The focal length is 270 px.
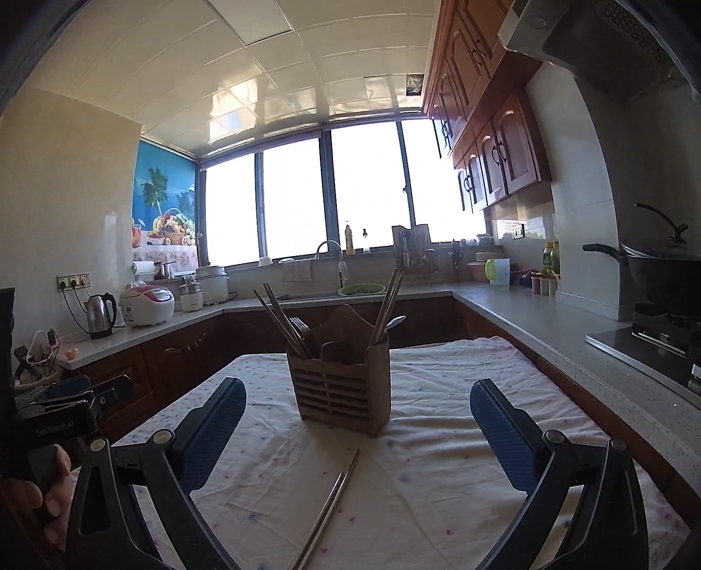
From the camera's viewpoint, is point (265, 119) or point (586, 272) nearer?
point (586, 272)

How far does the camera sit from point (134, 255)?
145.0 cm

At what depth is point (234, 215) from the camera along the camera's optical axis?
225.7 cm

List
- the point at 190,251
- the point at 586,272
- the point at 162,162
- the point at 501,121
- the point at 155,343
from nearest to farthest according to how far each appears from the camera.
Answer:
the point at 586,272
the point at 501,121
the point at 155,343
the point at 162,162
the point at 190,251

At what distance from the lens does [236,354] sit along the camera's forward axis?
162.8 centimetres

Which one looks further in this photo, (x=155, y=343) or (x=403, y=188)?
(x=403, y=188)

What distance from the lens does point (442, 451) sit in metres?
0.30

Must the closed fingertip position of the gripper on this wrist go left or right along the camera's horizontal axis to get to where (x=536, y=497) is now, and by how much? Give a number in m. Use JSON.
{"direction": "right", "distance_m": 0.043}

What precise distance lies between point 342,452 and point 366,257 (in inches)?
68.01

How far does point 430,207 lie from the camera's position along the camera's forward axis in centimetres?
203.6

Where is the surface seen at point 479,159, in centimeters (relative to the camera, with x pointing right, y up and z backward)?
(70.9, 81.3, -127.9)

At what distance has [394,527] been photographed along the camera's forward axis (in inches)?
7.46

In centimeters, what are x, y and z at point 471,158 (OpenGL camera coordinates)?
(72.4, 90.2, -142.1)

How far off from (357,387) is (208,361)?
1.38 m

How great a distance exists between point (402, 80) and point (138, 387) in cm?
237.0

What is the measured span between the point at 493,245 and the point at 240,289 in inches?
81.76

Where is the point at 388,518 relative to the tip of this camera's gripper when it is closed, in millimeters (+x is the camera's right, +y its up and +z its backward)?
(31, -178, -73)

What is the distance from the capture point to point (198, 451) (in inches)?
2.53

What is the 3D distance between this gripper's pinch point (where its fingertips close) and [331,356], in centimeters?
25.8

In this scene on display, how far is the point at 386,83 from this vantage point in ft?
4.73

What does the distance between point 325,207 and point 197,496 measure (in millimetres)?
2175

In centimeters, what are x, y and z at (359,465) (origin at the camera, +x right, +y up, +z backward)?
(0.4, -20.5, -29.4)

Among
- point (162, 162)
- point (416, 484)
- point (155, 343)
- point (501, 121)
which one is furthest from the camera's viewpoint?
point (162, 162)

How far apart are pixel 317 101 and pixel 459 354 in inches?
80.94

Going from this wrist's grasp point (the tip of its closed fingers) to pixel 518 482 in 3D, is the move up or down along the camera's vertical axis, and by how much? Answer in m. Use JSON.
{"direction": "down", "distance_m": 0.021}

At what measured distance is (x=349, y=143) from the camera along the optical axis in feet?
6.73

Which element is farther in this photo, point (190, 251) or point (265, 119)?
point (190, 251)
